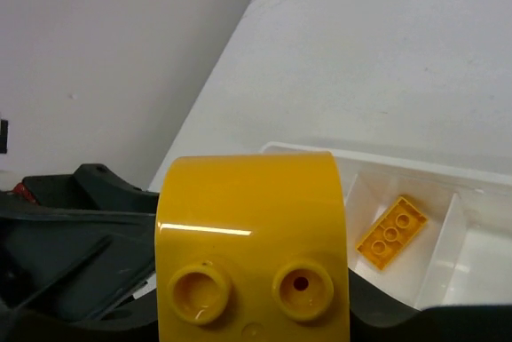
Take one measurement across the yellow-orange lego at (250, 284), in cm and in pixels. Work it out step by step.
True size ≈ 3.9 cm
Endpoints: (157, 287), (347, 282)
Size in the image = sqrt((347 - 157)^2 + (287 - 282)^2) = 190 px
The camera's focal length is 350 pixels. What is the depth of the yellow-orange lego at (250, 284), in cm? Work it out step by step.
Depth = focal length * true size / size in the image = 350 * 3.9 / 190 = 7.2 cm
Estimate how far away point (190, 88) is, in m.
0.726
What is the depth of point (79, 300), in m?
0.154
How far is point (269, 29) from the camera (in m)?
0.602
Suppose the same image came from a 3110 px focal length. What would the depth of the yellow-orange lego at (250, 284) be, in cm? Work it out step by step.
Depth = focal length * true size / size in the image = 3110 * 3.9 / 190 = 63.8 cm
